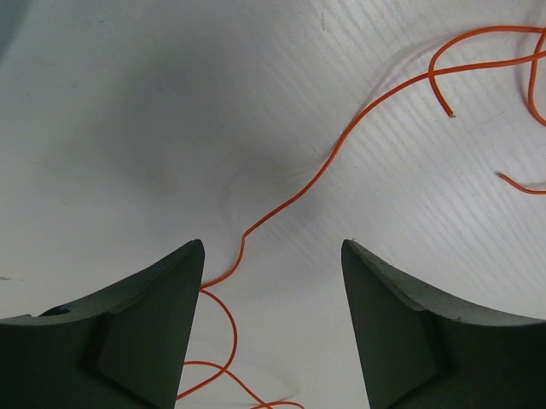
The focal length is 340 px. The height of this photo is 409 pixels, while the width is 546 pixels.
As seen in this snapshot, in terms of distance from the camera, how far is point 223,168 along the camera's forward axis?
158 mm

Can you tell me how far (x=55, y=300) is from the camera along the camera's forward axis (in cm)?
21.0

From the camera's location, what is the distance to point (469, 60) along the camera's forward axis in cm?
12.6

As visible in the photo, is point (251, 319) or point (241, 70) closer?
point (241, 70)

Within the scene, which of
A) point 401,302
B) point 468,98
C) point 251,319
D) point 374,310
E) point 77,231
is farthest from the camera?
point 251,319

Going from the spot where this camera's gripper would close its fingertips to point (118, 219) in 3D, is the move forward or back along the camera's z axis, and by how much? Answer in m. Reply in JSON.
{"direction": "forward", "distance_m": 0.027}

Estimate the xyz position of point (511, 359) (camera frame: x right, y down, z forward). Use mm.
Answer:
(36, 20, 46)

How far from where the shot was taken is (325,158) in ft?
0.498

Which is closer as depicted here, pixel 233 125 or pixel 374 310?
pixel 374 310

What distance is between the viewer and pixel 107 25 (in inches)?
5.10

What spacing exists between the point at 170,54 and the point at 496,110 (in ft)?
0.446

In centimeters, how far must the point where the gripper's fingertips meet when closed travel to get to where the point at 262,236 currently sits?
2.8

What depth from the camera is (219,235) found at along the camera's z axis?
0.584ft

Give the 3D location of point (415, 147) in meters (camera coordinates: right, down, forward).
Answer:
(0.068, -0.030, 0.146)

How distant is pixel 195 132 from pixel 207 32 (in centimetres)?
4.1

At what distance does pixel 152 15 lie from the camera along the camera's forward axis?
12.7 cm

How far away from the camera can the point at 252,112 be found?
14.3 cm

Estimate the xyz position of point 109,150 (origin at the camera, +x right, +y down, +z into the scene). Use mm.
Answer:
(-70, -30, 156)

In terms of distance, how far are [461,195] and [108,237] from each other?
0.182 m

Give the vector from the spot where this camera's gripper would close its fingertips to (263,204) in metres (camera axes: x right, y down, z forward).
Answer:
(0.002, -0.023, 0.017)

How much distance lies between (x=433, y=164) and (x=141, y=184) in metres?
0.138

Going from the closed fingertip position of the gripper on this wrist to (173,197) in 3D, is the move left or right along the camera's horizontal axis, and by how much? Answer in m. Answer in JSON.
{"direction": "left", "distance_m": 0.042}

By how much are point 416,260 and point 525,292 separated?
0.071 metres

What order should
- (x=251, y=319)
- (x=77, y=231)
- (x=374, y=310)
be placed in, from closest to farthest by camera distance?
(x=374, y=310) < (x=77, y=231) < (x=251, y=319)

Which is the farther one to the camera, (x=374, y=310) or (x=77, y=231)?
(x=77, y=231)

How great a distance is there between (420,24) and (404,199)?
0.075 metres

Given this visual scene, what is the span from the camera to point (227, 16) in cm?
12.5
